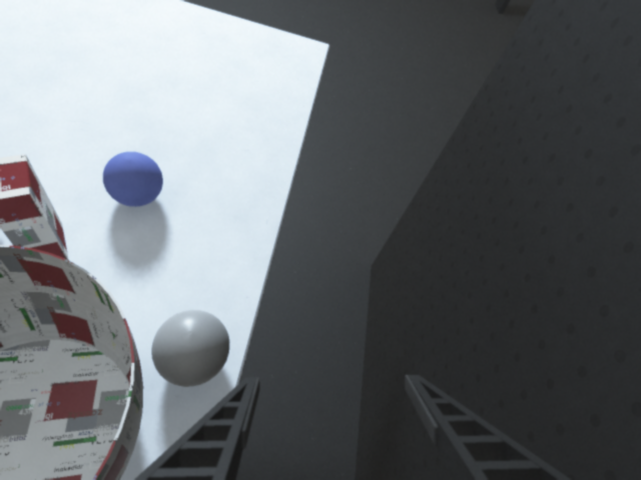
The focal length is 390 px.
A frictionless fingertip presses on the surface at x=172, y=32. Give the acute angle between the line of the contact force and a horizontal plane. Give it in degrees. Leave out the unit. 90
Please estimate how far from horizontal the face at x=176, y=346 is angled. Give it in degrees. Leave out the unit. 25
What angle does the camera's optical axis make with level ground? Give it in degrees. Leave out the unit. 52
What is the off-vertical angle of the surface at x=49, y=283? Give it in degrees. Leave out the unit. 4
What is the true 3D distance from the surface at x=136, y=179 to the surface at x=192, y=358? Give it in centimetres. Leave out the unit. 19.2
